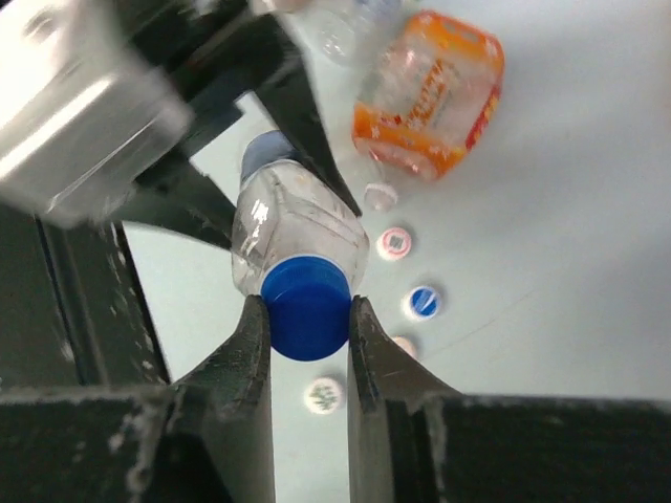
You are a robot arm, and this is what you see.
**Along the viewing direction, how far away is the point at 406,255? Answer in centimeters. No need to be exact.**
Approximately 42 centimeters.

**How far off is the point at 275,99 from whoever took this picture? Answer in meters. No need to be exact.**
Approximately 0.15 meters.

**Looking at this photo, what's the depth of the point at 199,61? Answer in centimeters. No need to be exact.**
Approximately 14 centimeters.

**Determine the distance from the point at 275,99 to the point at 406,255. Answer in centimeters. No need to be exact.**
Approximately 28 centimeters.

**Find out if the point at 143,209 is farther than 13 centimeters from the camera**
Yes.

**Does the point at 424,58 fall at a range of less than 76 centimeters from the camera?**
Yes.

